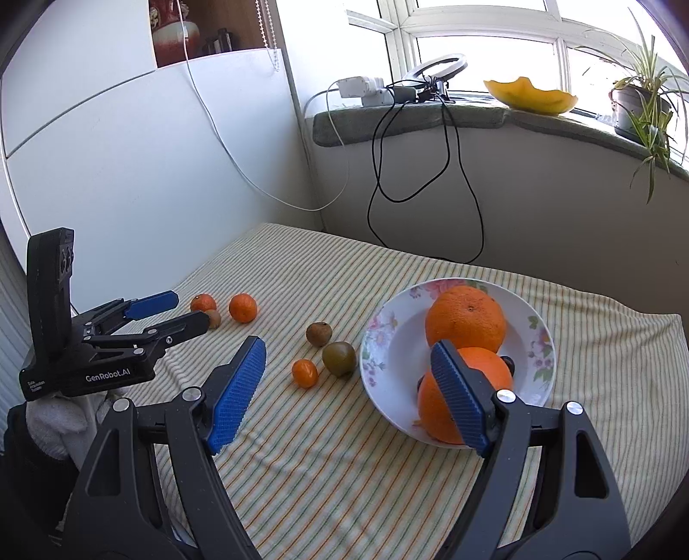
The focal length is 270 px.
1. How much greater is the camera distance to the spot at pixel x=471, y=262 than to the spot at pixel x=414, y=434?
A. 35.3 in B. 54.3 in C. 22.9 in D. 14.9 in
D.
2. How much greater is the camera distance to the spot at pixel x=532, y=296 than to the spot at pixel x=321, y=397?
A. 1.4 in B. 2.3 in
A.
3. How much greater is the camera distance to the spot at pixel x=501, y=242 than to the spot at pixel x=241, y=338?
A. 6.5 in B. 9.7 in
A.
